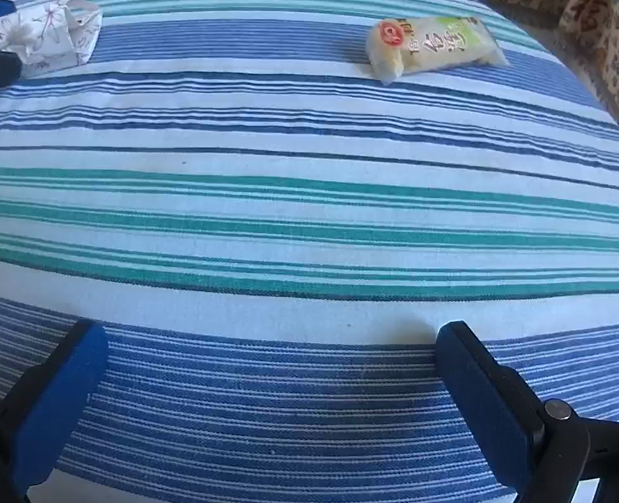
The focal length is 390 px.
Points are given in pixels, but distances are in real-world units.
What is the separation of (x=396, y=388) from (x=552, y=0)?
1048mm

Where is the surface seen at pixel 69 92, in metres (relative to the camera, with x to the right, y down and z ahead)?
(-0.129, -0.085, 0.170)

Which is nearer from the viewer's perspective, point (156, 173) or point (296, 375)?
point (296, 375)

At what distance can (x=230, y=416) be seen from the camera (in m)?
0.101

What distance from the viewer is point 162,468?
0.091m

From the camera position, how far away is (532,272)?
0.435ft

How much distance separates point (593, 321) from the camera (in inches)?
4.83

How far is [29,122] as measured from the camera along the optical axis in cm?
15.7

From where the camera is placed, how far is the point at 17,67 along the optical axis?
15.2 centimetres

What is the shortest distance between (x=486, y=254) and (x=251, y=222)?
87 mm

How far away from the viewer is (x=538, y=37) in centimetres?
79.0

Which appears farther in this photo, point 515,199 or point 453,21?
point 453,21

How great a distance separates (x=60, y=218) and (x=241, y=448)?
0.107 metres

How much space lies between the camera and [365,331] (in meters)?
0.118

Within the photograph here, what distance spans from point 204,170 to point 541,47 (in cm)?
27.8

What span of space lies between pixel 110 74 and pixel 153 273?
130mm

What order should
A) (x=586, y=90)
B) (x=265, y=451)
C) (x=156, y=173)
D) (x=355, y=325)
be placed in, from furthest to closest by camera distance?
(x=586, y=90) → (x=156, y=173) → (x=355, y=325) → (x=265, y=451)

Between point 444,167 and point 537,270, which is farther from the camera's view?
point 444,167

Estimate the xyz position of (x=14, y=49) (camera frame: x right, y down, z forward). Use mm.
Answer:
(-158, -107, 144)

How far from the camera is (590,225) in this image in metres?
0.147

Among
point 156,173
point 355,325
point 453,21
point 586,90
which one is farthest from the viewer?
point 586,90

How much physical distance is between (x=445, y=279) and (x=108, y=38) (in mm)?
239

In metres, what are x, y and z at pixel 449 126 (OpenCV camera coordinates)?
(0.068, -0.057, 0.171)
